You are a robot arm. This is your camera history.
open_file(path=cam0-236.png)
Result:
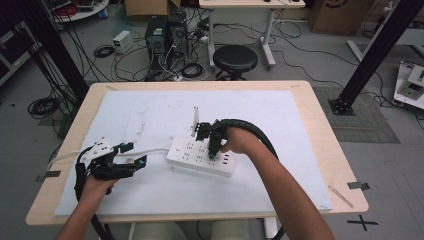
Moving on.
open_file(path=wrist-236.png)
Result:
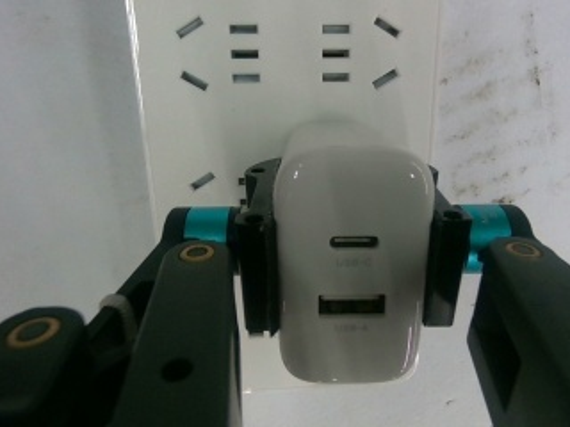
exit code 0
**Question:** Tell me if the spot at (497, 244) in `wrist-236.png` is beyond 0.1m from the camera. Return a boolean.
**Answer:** false

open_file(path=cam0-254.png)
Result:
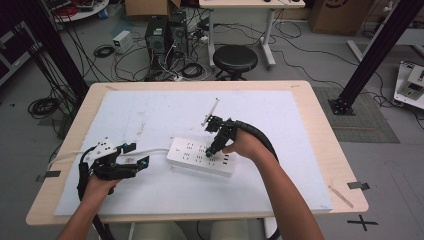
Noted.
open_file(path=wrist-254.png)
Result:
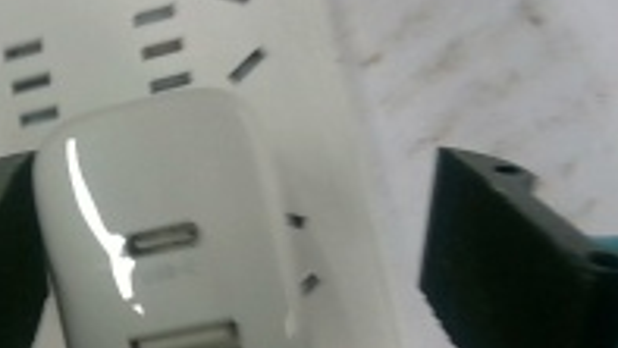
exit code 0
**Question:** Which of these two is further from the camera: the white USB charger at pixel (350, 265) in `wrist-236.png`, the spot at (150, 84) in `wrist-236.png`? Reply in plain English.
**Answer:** Comparing how far the white USB charger at pixel (350, 265) in `wrist-236.png` and the spot at (150, 84) in `wrist-236.png` are from the camera, the farther is the spot at (150, 84) in `wrist-236.png`.

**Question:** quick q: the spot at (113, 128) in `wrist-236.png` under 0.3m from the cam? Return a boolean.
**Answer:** true

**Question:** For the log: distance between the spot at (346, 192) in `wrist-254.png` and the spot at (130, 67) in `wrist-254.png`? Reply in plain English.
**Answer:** The distance of the spot at (346, 192) in `wrist-254.png` from the spot at (130, 67) in `wrist-254.png` is about 0.046m.

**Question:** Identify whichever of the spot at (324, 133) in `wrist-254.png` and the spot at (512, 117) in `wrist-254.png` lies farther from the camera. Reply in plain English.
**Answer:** Looking at the spot at (324, 133) in `wrist-254.png` and the spot at (512, 117) in `wrist-254.png`, the one further back is the spot at (512, 117) in `wrist-254.png`.

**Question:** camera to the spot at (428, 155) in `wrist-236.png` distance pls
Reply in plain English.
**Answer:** Seen from the camera, the spot at (428, 155) in `wrist-236.png` lies at a depth of 0.116m.

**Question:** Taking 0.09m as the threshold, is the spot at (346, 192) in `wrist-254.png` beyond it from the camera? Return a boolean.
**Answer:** true

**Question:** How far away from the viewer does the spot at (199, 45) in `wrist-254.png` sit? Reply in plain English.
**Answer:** The camera sees the spot at (199, 45) in `wrist-254.png` at a depth of 0.126m.

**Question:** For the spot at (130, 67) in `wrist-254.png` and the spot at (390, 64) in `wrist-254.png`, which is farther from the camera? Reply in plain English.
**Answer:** For the spot at (130, 67) in `wrist-254.png` versus the spot at (390, 64) in `wrist-254.png`, the deeper object is the spot at (390, 64) in `wrist-254.png`.

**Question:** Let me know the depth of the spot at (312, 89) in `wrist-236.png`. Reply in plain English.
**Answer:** The camera depth at the spot at (312, 89) in `wrist-236.png` is 0.110m.

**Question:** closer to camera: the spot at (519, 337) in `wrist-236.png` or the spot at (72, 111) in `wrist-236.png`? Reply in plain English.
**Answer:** Of the spot at (519, 337) in `wrist-236.png` and the spot at (72, 111) in `wrist-236.png`, the camera is closer to the spot at (519, 337) in `wrist-236.png`.

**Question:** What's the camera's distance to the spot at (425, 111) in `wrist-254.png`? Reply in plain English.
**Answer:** The photo places the spot at (425, 111) in `wrist-254.png` at a depth of 0.160m.

